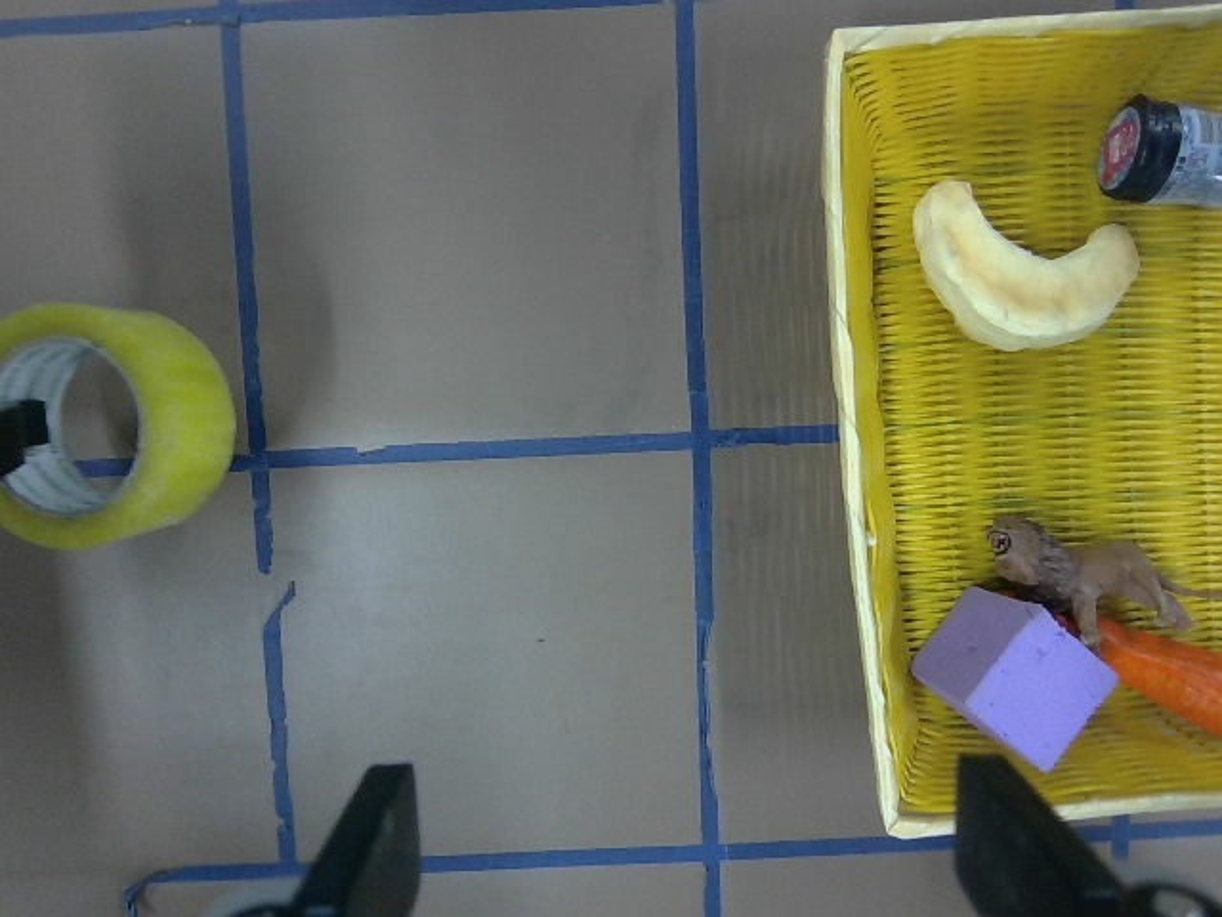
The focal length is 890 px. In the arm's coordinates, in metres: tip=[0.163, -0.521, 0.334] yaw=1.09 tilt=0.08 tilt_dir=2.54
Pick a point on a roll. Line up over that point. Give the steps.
Roll: pixel (52, 507)
Going straight down, the gripper lands at: (636, 553)
Error right in the picture ≈ -0.273 m
Error up in the picture ≈ 0.038 m
Picture right, in the arm's axes = (cos(yaw), sin(yaw)) = (cos(1.09), sin(1.09)) = (0.462, 0.887)
Picture up, in the arm's axes = (-sin(yaw), cos(yaw)) = (-0.887, 0.462)
Move = error right × picture right + error up × picture up = -0.273 × (0.462, 0.887) + 0.038 × (-0.887, 0.462) = (-0.160, -0.225) m
Goal = tip + move = (0.163, -0.521) + (-0.160, -0.225) = (0.003, -0.746) m
Length of the move = √((-0.160)² + (-0.225)²) = 0.276 m
Already lined up (within 0.02 m)? 0.276 ≥ 0.02, so no
